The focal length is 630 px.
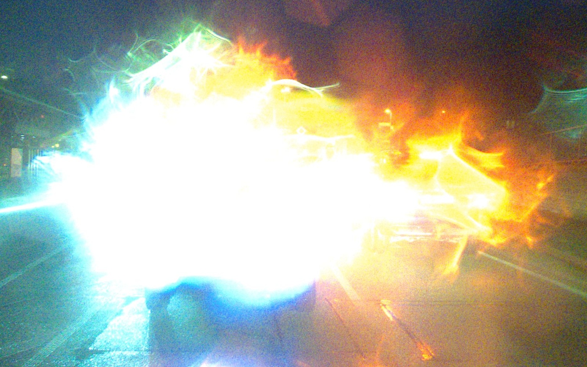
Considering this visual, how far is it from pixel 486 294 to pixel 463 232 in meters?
2.60

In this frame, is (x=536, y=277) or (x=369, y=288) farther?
(x=536, y=277)

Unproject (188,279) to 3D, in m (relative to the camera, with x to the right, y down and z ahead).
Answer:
(-1.00, 0.88, 6.07)

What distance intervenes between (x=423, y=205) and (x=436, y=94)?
29298 mm

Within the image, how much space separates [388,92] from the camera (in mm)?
49147

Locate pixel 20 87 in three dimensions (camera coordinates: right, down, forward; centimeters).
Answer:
(-1828, -612, 4158)

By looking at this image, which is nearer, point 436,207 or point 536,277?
point 536,277

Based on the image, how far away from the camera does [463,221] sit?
10.4 meters

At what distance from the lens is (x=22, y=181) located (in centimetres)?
2641

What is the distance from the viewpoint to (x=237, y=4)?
5978 millimetres

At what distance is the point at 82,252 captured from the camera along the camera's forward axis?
1054 centimetres

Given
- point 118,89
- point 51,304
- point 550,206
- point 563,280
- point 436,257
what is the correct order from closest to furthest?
point 51,304, point 563,280, point 436,257, point 118,89, point 550,206

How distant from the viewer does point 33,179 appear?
1144 inches

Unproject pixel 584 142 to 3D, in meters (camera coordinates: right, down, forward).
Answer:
(7.83, -1.06, 17.38)

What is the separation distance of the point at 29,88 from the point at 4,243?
33323 millimetres

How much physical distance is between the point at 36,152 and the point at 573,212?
84.3 ft

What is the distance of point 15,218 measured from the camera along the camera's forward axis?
1720 cm

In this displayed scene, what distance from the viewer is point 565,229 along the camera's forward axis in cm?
1354

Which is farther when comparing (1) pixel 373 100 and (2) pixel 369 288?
(1) pixel 373 100

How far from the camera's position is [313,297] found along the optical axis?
6.09 metres

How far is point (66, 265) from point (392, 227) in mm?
5073

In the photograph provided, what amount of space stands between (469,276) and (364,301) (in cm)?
298

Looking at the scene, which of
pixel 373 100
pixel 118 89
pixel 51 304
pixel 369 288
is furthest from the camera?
pixel 373 100
